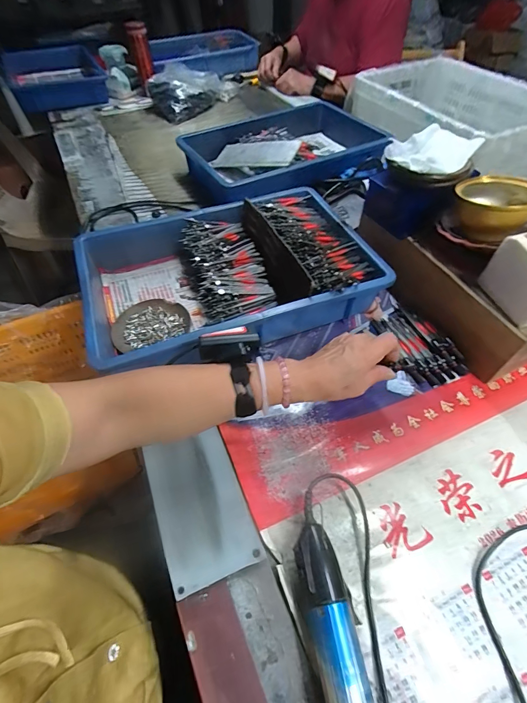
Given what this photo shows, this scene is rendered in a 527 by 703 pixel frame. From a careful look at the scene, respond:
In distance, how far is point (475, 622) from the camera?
1.064ft

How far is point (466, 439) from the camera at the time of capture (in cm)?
43.1

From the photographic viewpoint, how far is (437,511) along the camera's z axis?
1.255 feet

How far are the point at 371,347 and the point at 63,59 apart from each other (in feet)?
5.45

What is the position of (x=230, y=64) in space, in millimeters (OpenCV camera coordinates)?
(-122, -1040, 1243)

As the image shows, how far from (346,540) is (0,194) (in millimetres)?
1521

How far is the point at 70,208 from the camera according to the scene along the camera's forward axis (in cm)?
115.7

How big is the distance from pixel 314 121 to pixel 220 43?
31.18 inches

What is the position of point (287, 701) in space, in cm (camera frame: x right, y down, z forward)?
(2.0, 29.9, 29.3)

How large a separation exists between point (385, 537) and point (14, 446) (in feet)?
1.17

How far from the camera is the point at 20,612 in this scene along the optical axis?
0.22 metres

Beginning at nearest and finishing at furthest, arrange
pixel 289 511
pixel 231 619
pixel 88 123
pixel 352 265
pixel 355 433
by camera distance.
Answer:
1. pixel 231 619
2. pixel 289 511
3. pixel 355 433
4. pixel 352 265
5. pixel 88 123

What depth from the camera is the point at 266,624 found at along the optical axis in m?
0.32

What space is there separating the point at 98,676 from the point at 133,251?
55.8cm

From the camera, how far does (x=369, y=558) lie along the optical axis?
0.35 metres

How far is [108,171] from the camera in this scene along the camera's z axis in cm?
86.8

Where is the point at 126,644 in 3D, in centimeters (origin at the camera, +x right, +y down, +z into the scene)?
(-12.9, 27.5, 32.1)

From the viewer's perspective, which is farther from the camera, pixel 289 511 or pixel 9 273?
pixel 9 273

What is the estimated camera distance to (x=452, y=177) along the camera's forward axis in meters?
0.46

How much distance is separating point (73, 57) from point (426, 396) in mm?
1663

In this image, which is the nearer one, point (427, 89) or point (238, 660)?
point (238, 660)

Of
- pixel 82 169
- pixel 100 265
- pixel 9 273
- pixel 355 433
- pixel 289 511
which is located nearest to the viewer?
pixel 289 511
